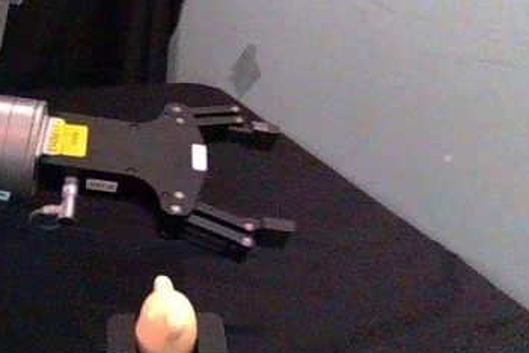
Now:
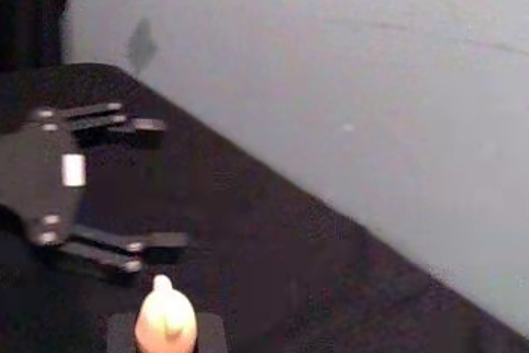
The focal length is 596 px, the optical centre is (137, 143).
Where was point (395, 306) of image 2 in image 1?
[482, 329]
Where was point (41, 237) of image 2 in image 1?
[171, 208]
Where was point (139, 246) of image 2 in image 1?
[252, 227]
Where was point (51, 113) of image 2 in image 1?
[181, 109]
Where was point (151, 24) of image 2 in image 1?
[257, 51]
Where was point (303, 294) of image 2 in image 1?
[391, 306]
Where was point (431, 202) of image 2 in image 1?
[527, 235]
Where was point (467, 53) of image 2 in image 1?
out of view
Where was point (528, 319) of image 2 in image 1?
out of view
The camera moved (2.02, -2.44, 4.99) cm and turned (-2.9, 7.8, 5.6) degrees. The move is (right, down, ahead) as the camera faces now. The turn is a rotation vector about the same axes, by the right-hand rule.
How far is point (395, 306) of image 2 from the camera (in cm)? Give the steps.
Same point in image 1: (482, 329)
Lens distortion: small
Corrected for the turn = (482, 329) rotated by (2.9, -7.8, -5.6) degrees = (391, 257)
Shift in y = 257 − 306 = -49 px
Pixels from centre = 257 − 143 = 114 px
Depth = (focal length × move down − pixels from centre × move ahead) / shift = (596 × (-2.44) − 114 × 4.99) / (-49) = (-1454.24 − 568.86) / (-49) = -2023.1 / (-49) = 41.3 cm
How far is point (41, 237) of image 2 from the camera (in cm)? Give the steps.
Same point in image 1: (171, 208)
Lens distortion: small
Corrected for the turn = (171, 208) rotated by (2.9, -7.8, -5.6) degrees = (95, 178)
Shift in y = 178 − 237 = -59 px
Pixels from centre = 178 − 143 = 35 px
Depth = (focal length × move down − pixels from centre × move ahead) / shift = (596 × (-2.44) − 35 × 4.99) / (-59) = (-1454.24 − 174.65) / (-59) = -1628.89 / (-59) = 27.6 cm
